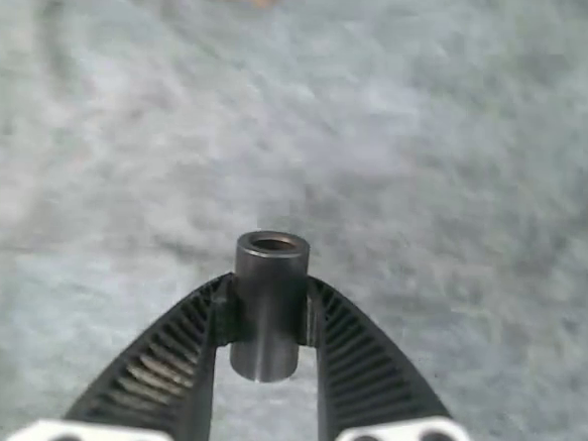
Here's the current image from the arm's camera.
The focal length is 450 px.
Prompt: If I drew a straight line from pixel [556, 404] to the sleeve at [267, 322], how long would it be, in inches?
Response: 3.9

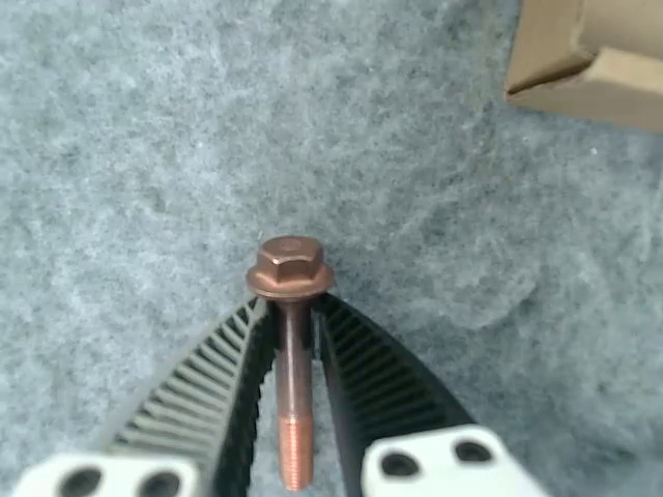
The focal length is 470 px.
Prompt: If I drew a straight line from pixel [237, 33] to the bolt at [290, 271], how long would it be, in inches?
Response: 2.9

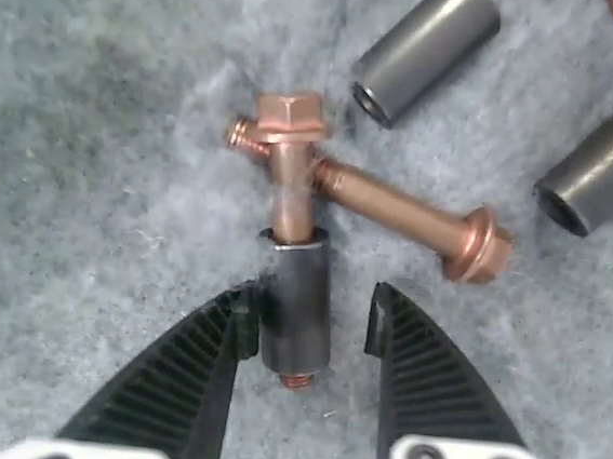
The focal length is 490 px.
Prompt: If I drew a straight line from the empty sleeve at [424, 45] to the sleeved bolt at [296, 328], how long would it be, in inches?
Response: 3.0

